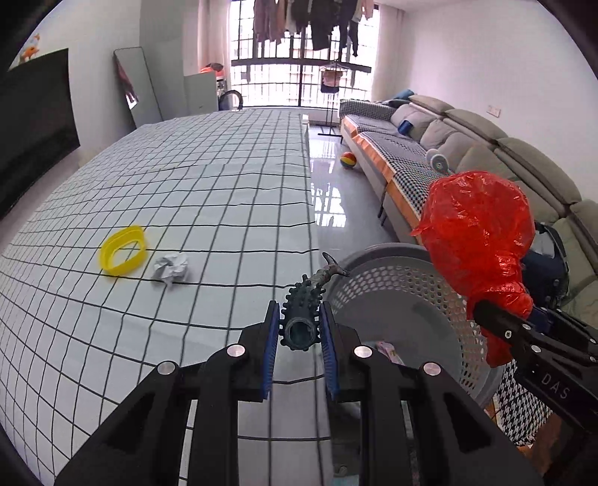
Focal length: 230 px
Query: Which is at less depth: the surface at (299, 105) or the surface at (299, 339)? Format: JSON
Result: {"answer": "surface at (299, 339)"}
Query: Need depth of the surface at (163, 290) from the camera. (Unit: centimetres) Format: JSON
Result: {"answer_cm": 20.6}
Query: distance camera the surface at (390, 140)
(Unit: centimetres) Format: JSON
Result: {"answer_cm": 161.0}
